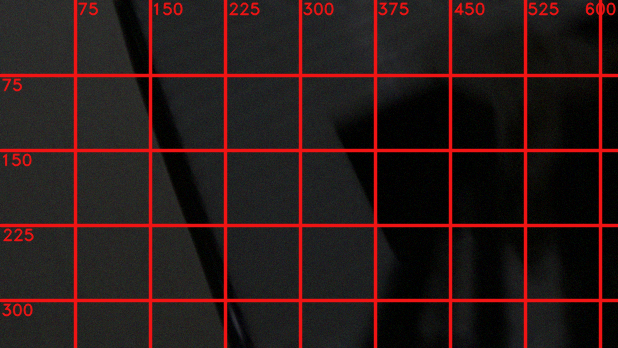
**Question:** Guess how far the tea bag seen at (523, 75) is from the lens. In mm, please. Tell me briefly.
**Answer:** It's 105 mm away.

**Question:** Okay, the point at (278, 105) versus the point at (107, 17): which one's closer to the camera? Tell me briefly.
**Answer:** Looks like the point at (278, 105).

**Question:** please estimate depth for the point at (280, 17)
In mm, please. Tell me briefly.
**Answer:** The depth is 149 mm.

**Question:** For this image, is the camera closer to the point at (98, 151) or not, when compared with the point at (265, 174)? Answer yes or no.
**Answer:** No.

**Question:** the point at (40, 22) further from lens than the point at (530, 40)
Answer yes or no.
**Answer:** Yes.

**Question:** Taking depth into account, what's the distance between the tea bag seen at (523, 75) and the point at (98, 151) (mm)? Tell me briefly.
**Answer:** Straight line: 251 mm.

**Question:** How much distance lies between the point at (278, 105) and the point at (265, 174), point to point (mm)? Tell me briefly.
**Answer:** approx 15 mm

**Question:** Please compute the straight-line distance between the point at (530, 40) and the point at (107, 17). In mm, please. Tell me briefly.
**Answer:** approx 284 mm

